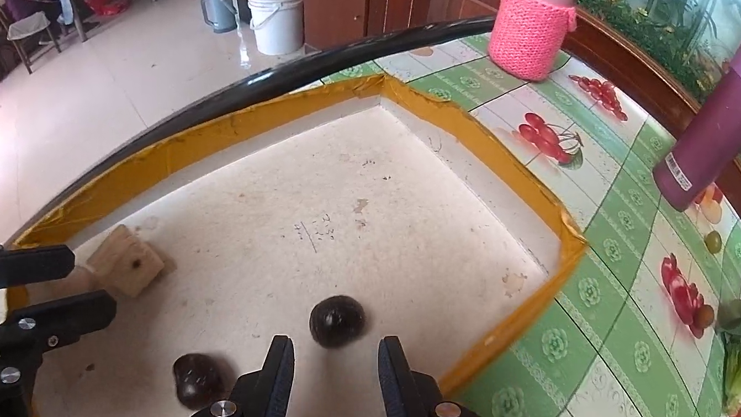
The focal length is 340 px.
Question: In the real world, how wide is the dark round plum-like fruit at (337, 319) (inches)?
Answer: 1.0

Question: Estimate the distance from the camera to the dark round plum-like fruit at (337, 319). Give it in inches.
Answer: 5.8

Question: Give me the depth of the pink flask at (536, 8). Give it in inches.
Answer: 8.4

